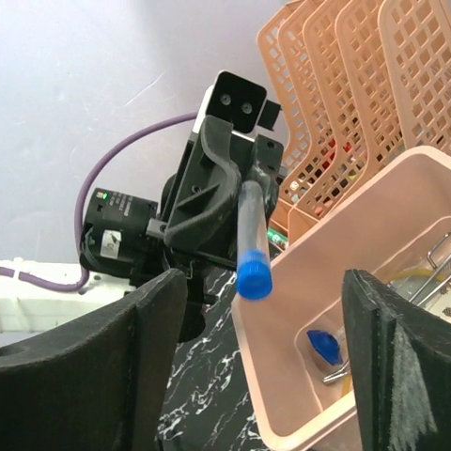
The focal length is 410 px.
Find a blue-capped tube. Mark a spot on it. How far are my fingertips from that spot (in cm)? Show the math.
Where the fingertips would meet: at (262, 276), depth ≈ 14.9 cm
Blue-capped tube: at (256, 286), depth ≈ 14.2 cm
Ahead = object depth − fingertip depth = 14.2 − 14.9 = -0.7 cm
Right of the fingertips ≈ -0.2 cm
Down from the fingertips ≈ 0.2 cm
Straight-line distance = √(ahead² + right² + down²) = √((-0.7)² + (-0.2)² + 0.2²) = 0.8 cm
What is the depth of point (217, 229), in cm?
24.7
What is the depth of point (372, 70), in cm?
53.7
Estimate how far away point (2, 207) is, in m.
0.71
